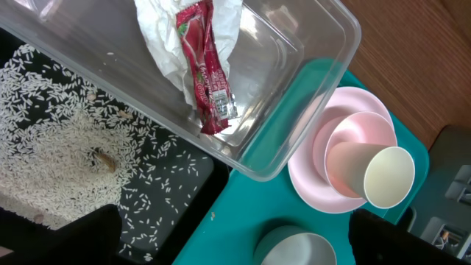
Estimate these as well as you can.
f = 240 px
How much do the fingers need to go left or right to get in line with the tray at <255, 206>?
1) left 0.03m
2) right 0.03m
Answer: 2
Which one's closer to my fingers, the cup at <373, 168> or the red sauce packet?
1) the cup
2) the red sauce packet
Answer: 2
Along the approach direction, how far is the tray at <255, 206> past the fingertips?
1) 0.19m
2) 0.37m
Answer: 1
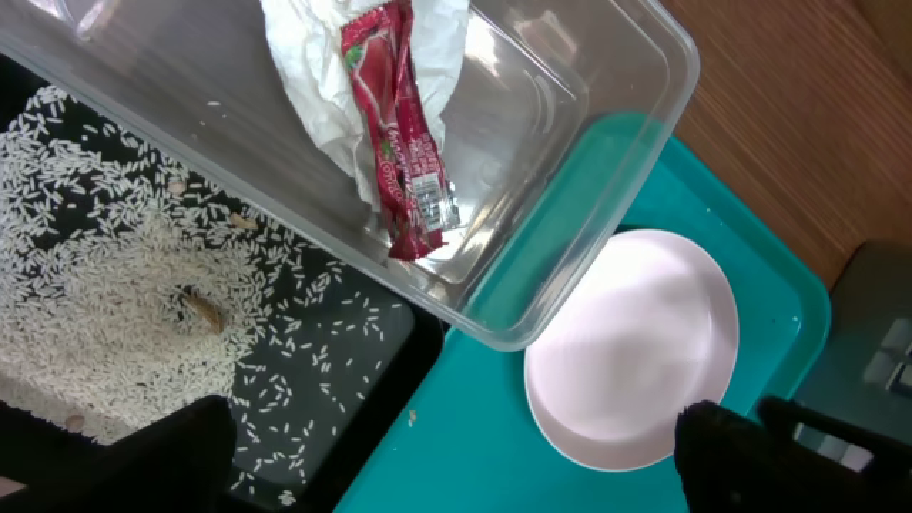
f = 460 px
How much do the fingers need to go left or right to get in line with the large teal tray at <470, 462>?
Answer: Right 0.01m.
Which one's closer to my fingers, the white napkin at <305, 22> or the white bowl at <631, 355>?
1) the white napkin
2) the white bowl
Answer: 1
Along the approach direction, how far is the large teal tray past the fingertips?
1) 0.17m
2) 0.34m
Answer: 1
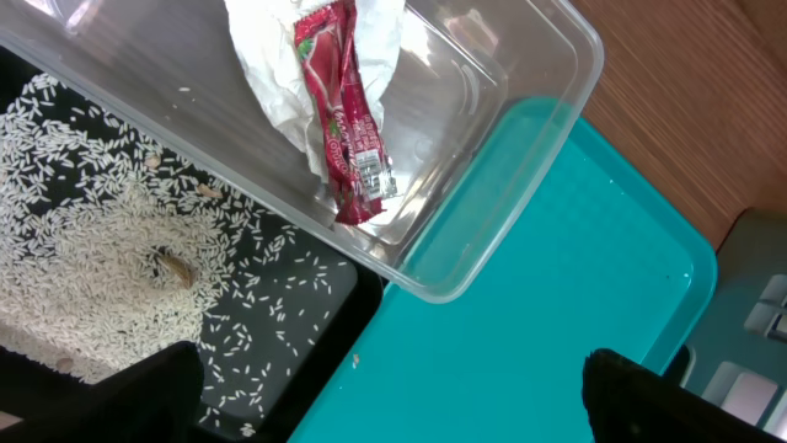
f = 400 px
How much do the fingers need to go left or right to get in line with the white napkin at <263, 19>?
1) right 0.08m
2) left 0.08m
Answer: 2
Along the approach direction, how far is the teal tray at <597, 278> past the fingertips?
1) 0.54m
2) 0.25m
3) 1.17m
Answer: 2
